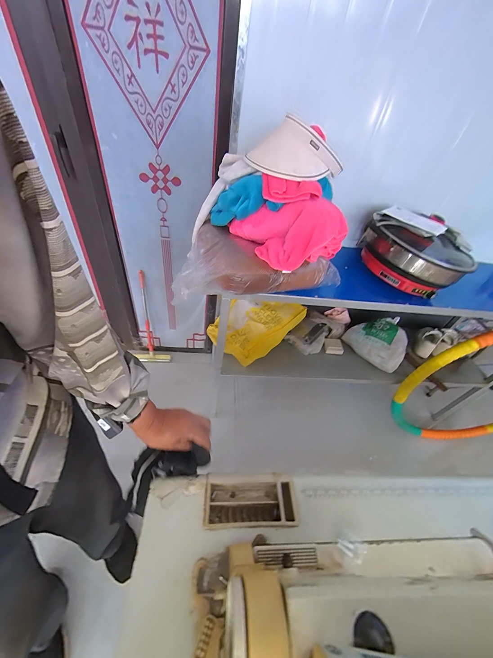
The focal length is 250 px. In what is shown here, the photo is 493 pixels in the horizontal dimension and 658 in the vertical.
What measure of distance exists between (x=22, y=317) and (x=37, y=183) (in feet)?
0.509

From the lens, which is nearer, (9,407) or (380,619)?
(380,619)

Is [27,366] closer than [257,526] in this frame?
Yes

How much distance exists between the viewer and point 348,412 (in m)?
1.455

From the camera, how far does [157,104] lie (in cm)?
86.0

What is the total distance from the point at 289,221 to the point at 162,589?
2.612ft

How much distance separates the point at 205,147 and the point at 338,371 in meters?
1.130

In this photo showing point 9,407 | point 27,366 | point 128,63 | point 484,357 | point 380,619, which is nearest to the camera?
point 380,619

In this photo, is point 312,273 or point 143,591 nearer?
point 143,591

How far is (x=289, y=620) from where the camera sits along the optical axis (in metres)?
0.259

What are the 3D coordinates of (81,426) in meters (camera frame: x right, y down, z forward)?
(-0.359, 0.212, 0.550)

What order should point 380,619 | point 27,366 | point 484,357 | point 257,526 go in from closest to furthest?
point 380,619, point 27,366, point 257,526, point 484,357

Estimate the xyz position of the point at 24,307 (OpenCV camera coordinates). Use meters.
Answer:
(-0.238, -0.023, 0.271)

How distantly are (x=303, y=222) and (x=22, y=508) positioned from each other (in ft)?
2.450

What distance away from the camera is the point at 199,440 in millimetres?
525

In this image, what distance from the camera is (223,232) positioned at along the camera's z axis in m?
0.836

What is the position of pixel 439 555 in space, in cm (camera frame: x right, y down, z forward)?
(37.0, 43.3, 48.4)

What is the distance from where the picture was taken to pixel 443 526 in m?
0.519

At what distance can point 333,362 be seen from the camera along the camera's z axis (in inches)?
51.36

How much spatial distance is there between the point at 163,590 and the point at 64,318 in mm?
455

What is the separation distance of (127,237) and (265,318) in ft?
2.428

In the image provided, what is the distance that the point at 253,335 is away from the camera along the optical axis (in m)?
1.130

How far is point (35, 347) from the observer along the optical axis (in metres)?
0.343
